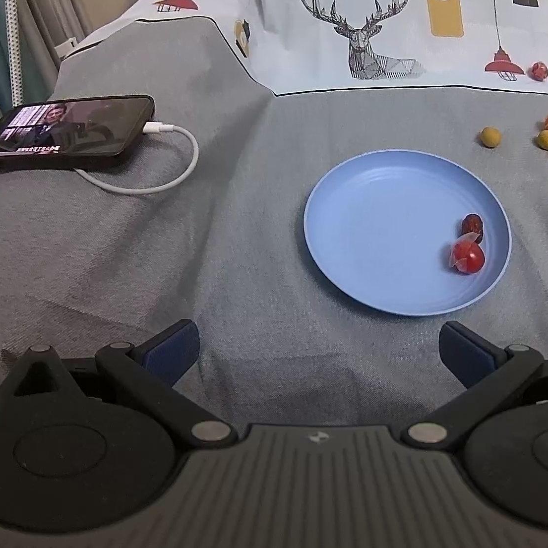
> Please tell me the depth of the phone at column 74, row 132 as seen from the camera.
22.3 centimetres
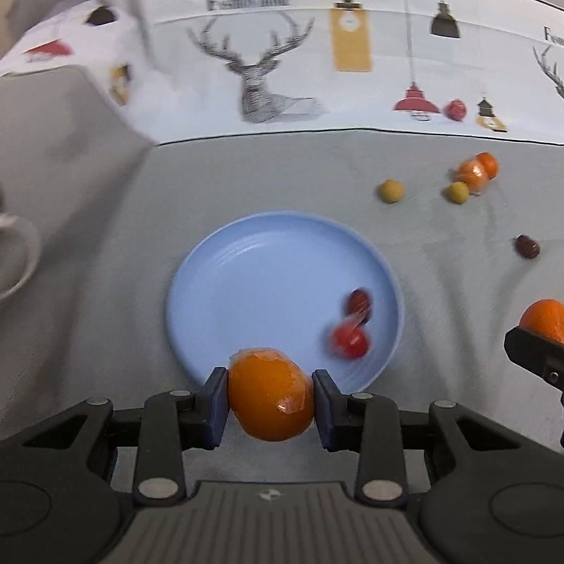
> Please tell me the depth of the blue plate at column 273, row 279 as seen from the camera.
35.5 centimetres
